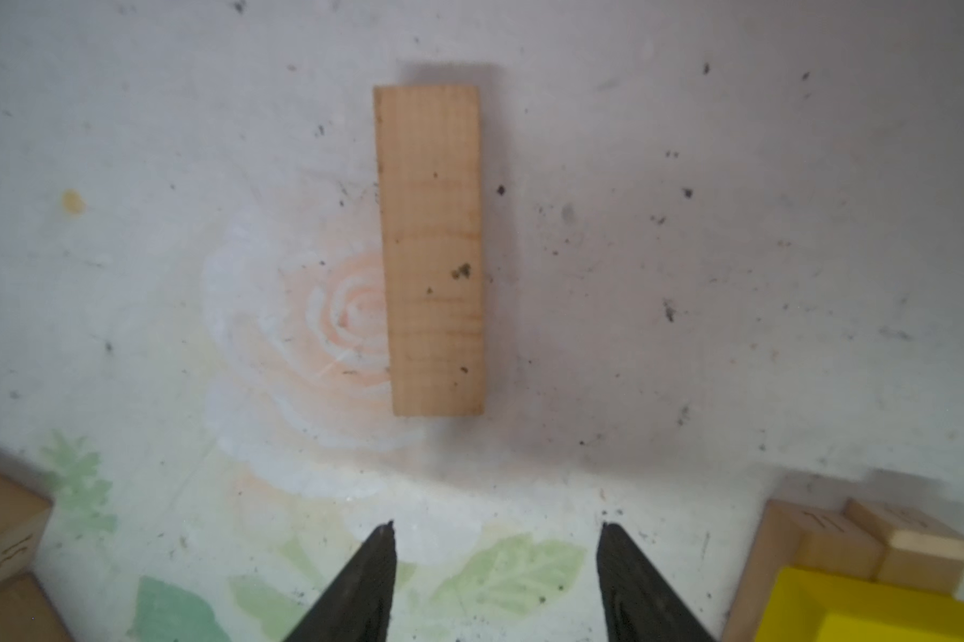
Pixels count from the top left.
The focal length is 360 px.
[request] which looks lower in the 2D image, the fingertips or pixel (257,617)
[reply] In the 2D image, pixel (257,617) appears lower than the fingertips.
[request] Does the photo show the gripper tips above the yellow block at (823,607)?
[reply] Yes.
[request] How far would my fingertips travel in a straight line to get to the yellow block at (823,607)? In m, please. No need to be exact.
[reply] 0.08 metres away.
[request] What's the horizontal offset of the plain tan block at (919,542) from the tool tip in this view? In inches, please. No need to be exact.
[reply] Probably 5 inches to the right.
